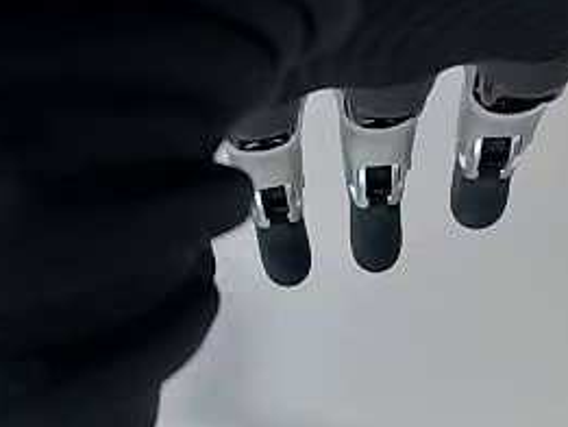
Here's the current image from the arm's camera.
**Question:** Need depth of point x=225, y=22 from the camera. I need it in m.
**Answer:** I'd estimate 0.065 m.

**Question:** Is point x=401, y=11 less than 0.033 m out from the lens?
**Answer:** no

